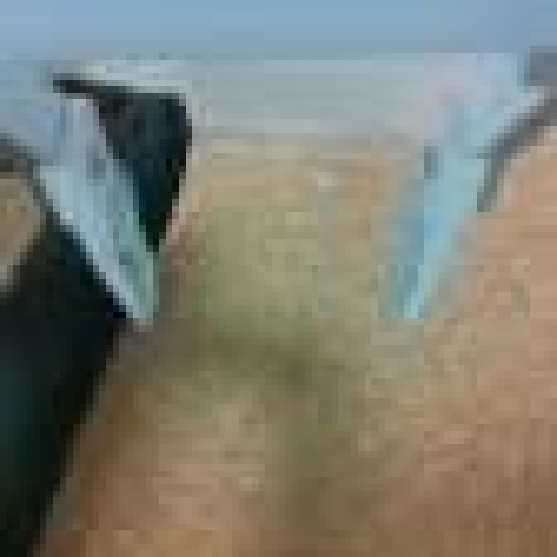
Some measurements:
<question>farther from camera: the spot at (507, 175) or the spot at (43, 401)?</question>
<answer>spot at (507, 175)</answer>
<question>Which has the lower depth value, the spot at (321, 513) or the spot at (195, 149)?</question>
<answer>spot at (321, 513)</answer>
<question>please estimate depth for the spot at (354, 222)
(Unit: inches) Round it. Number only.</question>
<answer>15</answer>
